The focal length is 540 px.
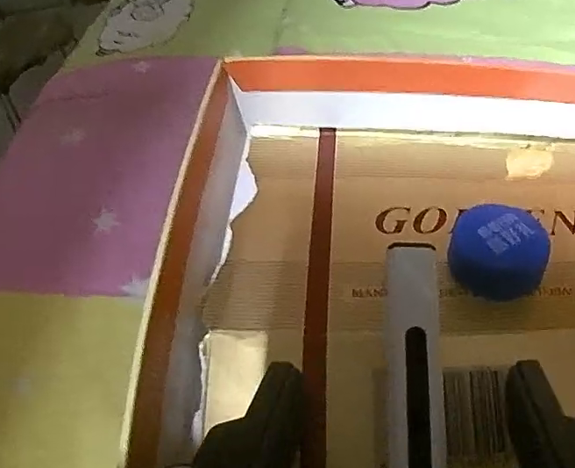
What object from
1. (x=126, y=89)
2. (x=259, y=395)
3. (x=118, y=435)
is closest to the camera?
(x=259, y=395)

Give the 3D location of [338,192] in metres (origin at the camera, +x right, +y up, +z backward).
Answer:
(0.017, 0.014, -0.177)

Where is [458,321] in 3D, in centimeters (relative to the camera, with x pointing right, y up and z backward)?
(4.6, -2.4, -14.1)

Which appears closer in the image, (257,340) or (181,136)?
(257,340)

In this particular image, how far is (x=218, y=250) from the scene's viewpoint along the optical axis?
165mm

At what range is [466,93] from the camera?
0.18m

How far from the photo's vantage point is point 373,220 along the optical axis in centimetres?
16.8

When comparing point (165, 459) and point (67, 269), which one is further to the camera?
point (67, 269)

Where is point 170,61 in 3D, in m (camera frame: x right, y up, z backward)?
(-0.057, 0.078, -0.239)

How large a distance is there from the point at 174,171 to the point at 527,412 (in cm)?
14.4

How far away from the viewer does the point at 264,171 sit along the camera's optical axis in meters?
0.19

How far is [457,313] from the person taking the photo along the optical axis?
14.3cm

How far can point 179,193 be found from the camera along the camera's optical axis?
0.14 meters

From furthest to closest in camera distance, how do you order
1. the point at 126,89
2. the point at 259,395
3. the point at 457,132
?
1. the point at 126,89
2. the point at 457,132
3. the point at 259,395

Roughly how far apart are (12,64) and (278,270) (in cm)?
104.6

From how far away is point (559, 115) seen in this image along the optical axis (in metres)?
0.18

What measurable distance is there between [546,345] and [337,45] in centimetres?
16.7

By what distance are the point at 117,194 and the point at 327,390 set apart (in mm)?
105

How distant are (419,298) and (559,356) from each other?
0.160 feet

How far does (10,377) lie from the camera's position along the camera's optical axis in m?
0.15

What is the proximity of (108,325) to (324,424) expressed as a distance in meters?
0.07

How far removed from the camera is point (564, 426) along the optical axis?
0.08m

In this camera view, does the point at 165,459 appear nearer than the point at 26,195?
Yes
